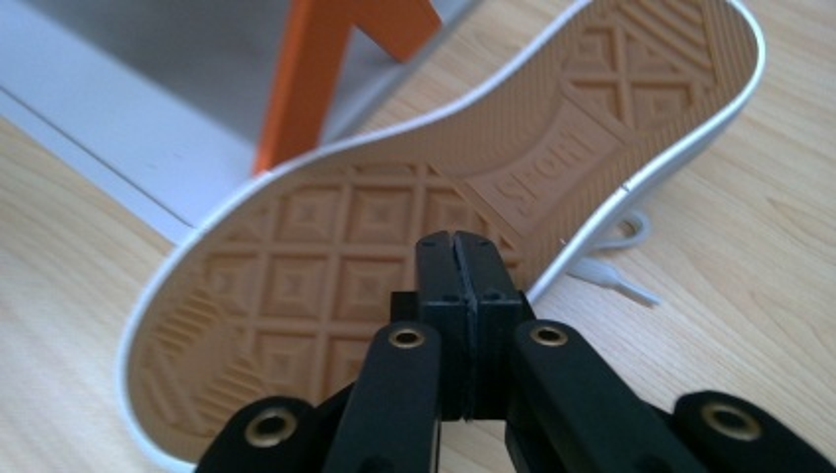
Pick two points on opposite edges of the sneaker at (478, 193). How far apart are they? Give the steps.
True size: about 23.7 cm
Edges: (120, 389), (762, 38)
Apparent size = sqrt((762 - 120)^2 + (389 - 38)^2) = 732 px
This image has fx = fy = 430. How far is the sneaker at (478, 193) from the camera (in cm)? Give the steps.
Depth = focal length * true size / apparent size = 430 * 23.7 / 732 = 13.9 cm
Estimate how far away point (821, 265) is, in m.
0.204
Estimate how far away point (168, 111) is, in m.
0.207
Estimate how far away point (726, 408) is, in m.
0.056
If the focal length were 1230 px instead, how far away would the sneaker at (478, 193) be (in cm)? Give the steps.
Depth = focal length * true size / apparent size = 1230 * 23.7 / 732 = 39.8 cm
